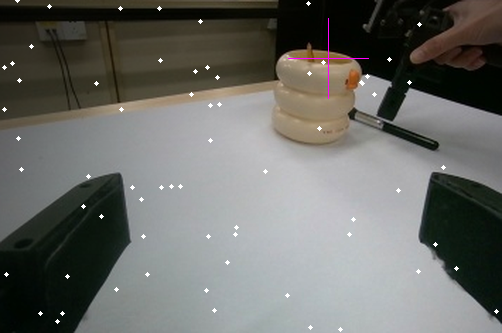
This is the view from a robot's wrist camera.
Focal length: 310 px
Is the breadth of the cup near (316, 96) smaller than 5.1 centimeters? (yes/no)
No
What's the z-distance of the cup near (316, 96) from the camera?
Around 35.4 centimeters
